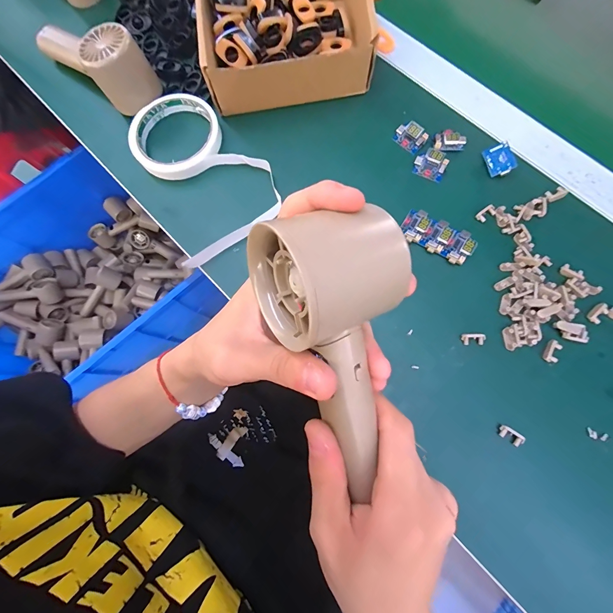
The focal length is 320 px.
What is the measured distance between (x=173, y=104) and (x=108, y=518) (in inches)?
15.51

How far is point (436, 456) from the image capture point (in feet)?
0.851

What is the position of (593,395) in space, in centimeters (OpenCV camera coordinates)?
(23.5, 7.3, 26.2)

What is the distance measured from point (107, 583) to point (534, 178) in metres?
0.463

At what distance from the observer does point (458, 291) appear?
0.291 metres

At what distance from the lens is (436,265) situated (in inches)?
11.66

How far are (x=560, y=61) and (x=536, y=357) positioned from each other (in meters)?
1.367

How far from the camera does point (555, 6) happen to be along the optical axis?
1.023m

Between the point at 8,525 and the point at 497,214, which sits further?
the point at 497,214

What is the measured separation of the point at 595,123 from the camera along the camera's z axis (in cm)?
70.1

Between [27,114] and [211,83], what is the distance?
0.620 m

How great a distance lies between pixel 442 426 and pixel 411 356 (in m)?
0.061

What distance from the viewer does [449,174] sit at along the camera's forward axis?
1.031 ft

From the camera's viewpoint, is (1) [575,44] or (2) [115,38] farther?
(1) [575,44]

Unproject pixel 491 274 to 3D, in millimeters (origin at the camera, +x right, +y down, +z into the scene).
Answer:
(168, -29, 290)

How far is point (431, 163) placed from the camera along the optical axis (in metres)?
0.313

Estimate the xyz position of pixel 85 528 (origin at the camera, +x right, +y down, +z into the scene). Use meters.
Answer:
(-0.162, 0.163, 0.235)

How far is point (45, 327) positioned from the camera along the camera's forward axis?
831mm

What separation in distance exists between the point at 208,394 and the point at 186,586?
0.496ft

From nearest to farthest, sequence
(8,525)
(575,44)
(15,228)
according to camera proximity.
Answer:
(8,525) → (15,228) → (575,44)

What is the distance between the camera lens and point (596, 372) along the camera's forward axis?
0.265 m

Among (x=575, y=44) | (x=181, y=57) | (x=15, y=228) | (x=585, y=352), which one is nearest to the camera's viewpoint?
(x=585, y=352)

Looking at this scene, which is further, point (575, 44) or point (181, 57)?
point (575, 44)
